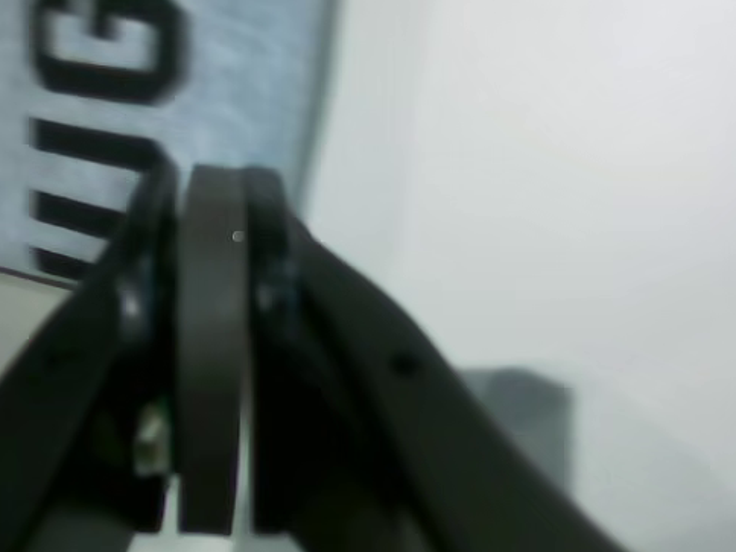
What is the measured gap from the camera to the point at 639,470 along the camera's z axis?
17.1 cm

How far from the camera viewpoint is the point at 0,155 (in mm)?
192

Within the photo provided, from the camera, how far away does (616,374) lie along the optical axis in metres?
0.170

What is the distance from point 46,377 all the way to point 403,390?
34 millimetres

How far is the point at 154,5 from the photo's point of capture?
179 millimetres

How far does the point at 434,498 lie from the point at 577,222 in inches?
4.42

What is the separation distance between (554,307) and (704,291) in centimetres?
2.6

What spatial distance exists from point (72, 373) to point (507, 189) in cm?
11.3

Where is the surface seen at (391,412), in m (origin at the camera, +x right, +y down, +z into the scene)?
(0.002, 0.012, 0.075)

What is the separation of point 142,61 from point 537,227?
9.1 centimetres

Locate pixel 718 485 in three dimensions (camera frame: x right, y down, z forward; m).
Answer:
(0.065, 0.040, 0.169)

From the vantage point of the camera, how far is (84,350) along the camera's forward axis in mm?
79

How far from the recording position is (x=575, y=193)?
0.169 meters

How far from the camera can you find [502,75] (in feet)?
0.558

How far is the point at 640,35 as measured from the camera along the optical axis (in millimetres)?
165

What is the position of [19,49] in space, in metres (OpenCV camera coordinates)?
(-0.082, -0.054, 0.188)

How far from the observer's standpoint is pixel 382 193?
0.579 ft
